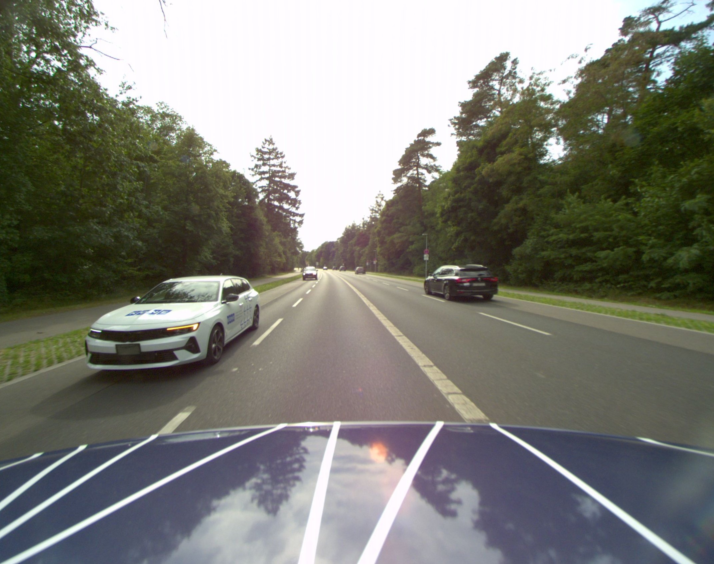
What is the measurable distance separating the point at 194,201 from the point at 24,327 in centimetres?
1572

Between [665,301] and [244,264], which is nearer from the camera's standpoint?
[665,301]

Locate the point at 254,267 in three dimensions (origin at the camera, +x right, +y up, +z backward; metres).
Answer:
(-15.06, 2.18, -43.20)

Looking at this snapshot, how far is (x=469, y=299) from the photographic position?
10.7 metres

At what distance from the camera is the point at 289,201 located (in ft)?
191

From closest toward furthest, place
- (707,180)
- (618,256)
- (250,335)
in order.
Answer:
(250,335)
(707,180)
(618,256)

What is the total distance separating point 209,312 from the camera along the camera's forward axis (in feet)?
16.8

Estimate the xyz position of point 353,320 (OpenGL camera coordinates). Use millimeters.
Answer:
(-169, -1154, -9325)

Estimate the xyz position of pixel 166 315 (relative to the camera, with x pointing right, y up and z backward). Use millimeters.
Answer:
(-3174, -562, -4852)

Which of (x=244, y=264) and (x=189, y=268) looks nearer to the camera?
(x=189, y=268)

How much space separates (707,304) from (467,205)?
15260mm

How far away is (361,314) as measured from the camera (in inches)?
413

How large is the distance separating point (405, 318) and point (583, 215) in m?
13.1

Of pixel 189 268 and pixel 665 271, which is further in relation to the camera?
pixel 189 268

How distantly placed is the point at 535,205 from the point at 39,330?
78.7 ft

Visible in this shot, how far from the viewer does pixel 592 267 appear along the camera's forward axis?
1627 cm

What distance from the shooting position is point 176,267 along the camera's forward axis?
21.5 metres

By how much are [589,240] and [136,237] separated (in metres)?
25.1

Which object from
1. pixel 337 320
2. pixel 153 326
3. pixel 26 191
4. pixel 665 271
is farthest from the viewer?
pixel 665 271

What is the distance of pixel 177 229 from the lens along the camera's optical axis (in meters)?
19.4

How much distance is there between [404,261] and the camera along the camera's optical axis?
2228 inches

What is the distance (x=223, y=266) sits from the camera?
98.9ft

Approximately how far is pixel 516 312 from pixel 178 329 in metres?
9.80
